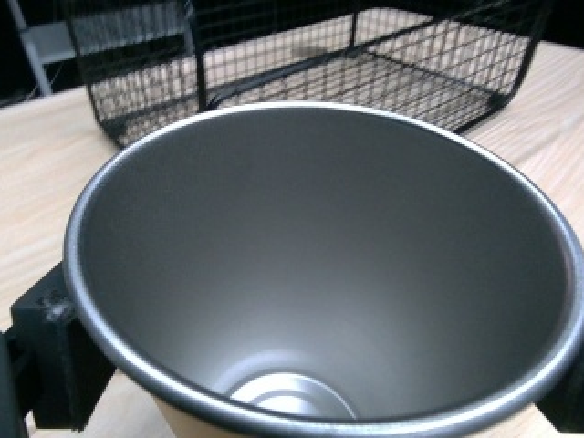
Work out how far pixel column 583, row 166 is from the camera's viewpoint. Answer: 31.2 cm
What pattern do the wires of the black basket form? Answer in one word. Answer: Grid
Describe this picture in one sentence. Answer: A black gripper holds an empty cup with a grey metal interior above a light wooden surface, with a black wire basket behind it.
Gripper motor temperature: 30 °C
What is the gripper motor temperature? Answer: The gripper motor temperature is 30 °C.
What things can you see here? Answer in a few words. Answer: Metal cup, black wire basket, wooden table, black gripper
